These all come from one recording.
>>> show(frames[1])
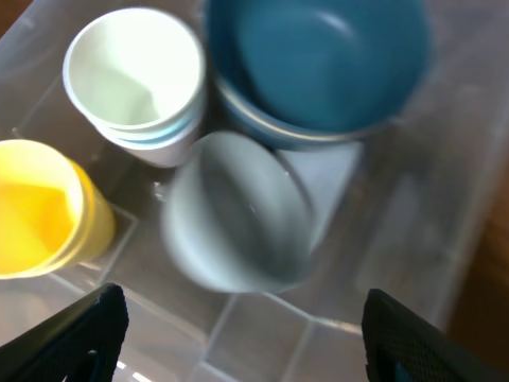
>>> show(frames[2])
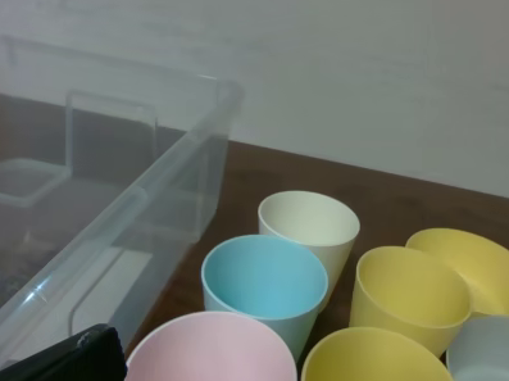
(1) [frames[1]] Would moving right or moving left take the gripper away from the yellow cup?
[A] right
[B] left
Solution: A
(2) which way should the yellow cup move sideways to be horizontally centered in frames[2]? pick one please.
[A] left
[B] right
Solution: A
